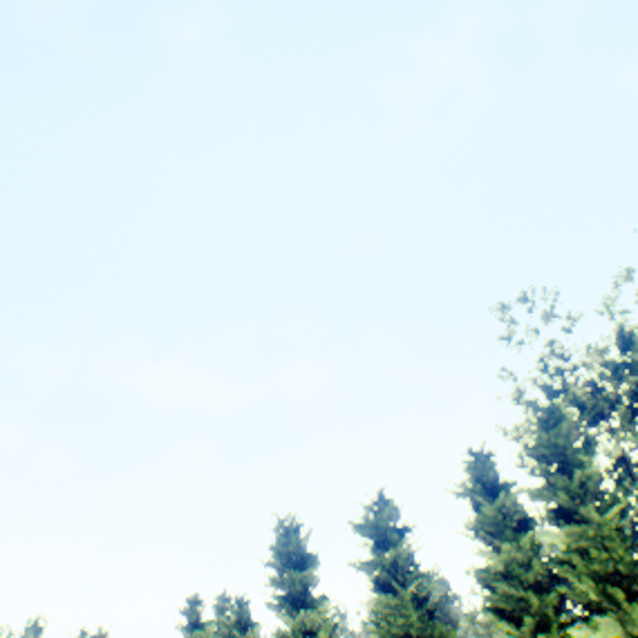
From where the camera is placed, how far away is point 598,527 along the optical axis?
30959 mm

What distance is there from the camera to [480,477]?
121 feet

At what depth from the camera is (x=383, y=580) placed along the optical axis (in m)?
39.9

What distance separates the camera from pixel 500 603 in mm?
34373

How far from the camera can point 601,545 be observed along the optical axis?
31.1m

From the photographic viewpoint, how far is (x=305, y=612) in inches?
1813

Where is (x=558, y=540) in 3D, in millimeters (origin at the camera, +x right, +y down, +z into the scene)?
(9089, 8075, 31590)

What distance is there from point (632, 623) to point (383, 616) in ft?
42.9

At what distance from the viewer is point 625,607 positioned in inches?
1157

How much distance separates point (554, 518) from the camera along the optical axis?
32.3 meters

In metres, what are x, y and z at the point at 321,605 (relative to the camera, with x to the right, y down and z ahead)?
(-0.32, 16.06, 46.90)

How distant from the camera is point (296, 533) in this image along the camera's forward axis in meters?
48.2

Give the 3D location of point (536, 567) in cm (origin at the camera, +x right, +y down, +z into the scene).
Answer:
(888, 988, 3436)
